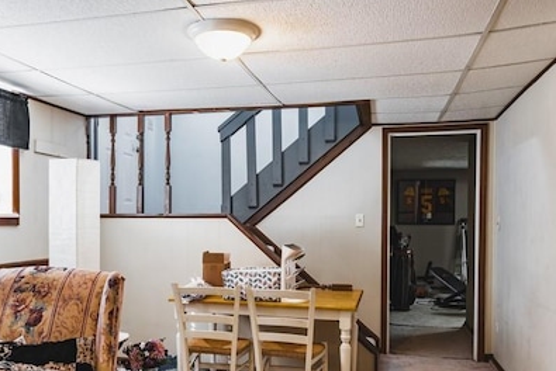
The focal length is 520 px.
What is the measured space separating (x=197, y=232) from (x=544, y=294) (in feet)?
8.37

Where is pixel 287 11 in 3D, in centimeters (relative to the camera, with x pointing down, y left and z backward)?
(-77, -4, -237)

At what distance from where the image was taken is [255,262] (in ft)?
13.7

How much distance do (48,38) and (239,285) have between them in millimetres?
1939

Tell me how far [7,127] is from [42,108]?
0.54m

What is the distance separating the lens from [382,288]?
4844 millimetres

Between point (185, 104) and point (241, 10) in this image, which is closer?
point (241, 10)

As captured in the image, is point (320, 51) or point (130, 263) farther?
point (130, 263)

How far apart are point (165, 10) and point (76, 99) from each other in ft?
6.52

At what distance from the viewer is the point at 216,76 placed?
344cm

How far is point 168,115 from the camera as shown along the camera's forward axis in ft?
15.0

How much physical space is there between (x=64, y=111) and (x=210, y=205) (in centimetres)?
263

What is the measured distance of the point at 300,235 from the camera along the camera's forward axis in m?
5.00

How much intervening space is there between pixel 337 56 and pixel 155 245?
2322mm

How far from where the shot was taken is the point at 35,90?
3.72 meters

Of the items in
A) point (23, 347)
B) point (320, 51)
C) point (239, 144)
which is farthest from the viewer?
point (239, 144)

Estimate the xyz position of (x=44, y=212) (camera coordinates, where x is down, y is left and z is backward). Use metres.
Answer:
(0.22, 1.87, -4.01)

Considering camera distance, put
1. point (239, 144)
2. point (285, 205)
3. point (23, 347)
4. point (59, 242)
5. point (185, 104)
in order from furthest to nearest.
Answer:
point (239, 144)
point (285, 205)
point (185, 104)
point (59, 242)
point (23, 347)

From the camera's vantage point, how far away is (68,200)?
3.54 m

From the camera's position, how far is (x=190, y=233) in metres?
4.34

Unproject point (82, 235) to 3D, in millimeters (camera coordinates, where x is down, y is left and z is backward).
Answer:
(352, 1380, -3547)

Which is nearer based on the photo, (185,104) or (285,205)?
(185,104)

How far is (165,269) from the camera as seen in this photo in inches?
172
